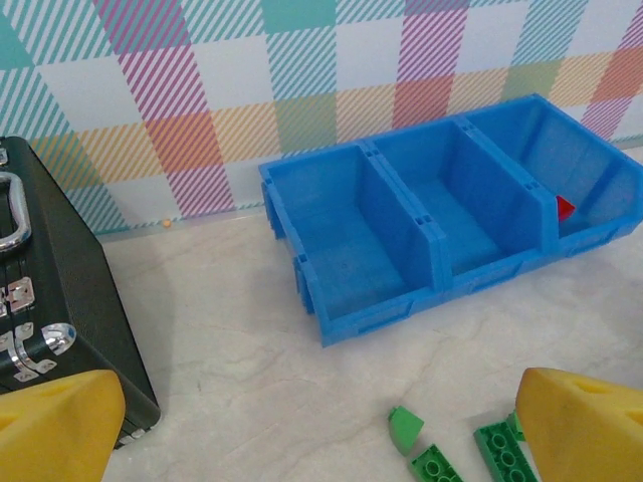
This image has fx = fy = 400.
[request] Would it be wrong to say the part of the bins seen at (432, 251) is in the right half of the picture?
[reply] no
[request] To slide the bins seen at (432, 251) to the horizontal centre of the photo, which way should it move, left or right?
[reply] left
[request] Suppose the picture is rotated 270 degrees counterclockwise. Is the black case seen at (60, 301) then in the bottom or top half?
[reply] top
